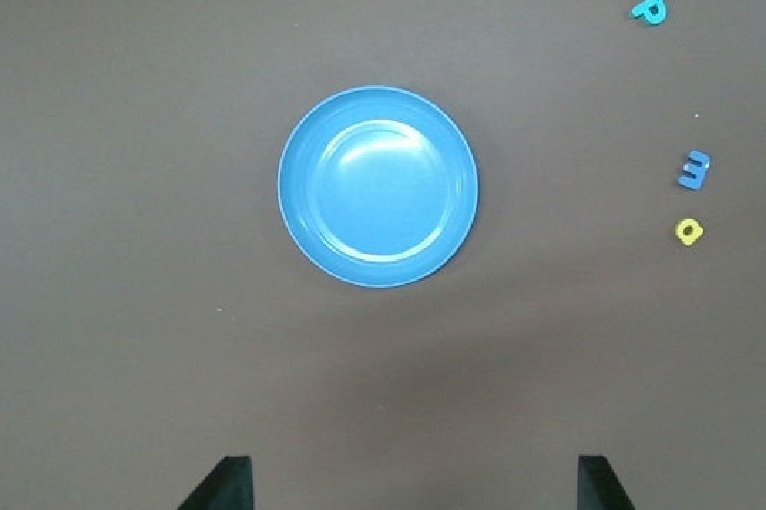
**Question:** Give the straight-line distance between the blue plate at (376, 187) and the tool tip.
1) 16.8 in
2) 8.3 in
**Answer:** 1)

